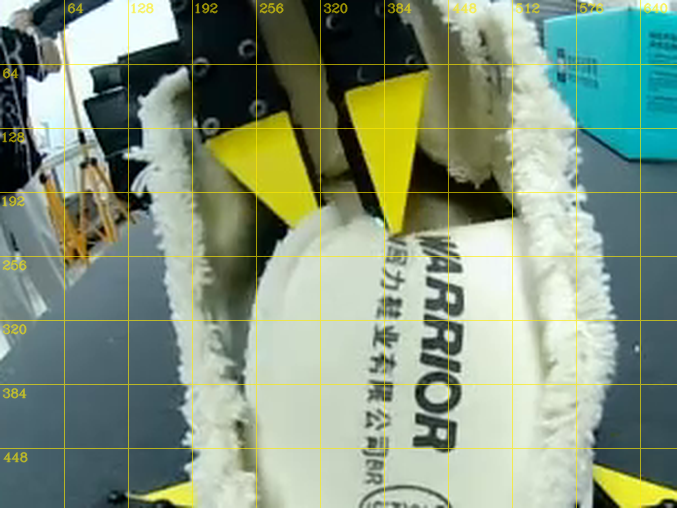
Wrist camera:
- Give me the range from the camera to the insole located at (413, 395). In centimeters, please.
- Approximately 8.1 cm
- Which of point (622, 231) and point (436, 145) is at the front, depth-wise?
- Point (436, 145)
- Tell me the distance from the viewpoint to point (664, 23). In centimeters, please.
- Approximately 29.4 cm
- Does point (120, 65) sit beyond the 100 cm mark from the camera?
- Yep
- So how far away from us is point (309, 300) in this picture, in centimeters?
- Approximately 9.6 cm
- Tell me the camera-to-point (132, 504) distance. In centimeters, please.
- Approximately 6.8 cm
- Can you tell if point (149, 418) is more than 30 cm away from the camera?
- Nope
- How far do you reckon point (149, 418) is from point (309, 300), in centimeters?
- Approximately 10.9 cm
